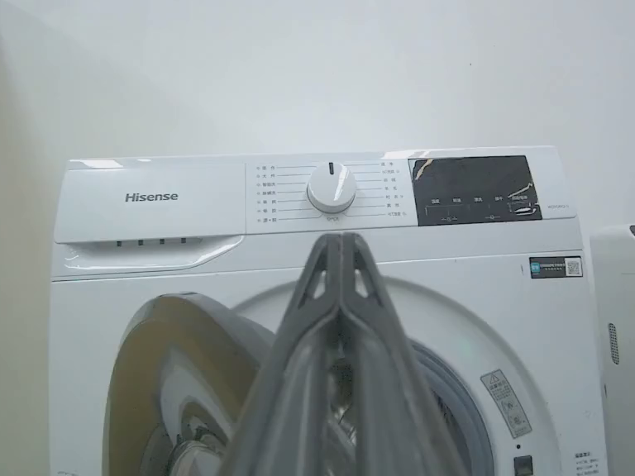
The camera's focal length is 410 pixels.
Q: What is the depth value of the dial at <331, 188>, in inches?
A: The depth is 18.3 in.
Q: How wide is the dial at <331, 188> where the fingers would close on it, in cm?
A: 5.7 cm wide.
